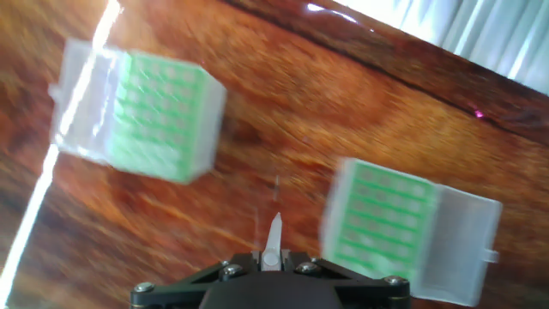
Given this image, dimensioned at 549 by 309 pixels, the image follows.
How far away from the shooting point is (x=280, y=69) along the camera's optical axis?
54.8 cm

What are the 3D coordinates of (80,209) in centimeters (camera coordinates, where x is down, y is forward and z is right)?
(8.5, 57.2, -28.9)

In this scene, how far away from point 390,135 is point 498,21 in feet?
0.696

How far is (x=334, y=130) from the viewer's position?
0.549 metres

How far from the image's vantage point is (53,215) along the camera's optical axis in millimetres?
574

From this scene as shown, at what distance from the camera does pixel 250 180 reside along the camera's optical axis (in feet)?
1.831

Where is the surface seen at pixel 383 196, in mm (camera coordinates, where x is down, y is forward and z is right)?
(49, 417, 114)

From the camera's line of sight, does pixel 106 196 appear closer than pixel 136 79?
No

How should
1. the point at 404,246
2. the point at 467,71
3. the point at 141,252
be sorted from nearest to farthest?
the point at 404,246 < the point at 467,71 < the point at 141,252

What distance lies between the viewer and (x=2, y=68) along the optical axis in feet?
1.858

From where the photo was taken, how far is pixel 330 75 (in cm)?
54.5

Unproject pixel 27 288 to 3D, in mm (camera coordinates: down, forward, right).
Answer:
(207, 582, -374)

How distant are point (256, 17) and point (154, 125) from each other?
229 millimetres

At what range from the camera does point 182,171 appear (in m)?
0.420

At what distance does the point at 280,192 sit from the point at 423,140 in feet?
0.703

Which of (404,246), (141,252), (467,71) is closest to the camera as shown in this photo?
(404,246)

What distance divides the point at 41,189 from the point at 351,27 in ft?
1.658

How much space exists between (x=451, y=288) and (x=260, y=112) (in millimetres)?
365

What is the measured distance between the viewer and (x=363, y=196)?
41.9 centimetres

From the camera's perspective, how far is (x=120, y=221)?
1.871 ft

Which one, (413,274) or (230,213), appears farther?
(230,213)

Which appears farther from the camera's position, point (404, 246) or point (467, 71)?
point (467, 71)

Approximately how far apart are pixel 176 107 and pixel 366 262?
0.264m
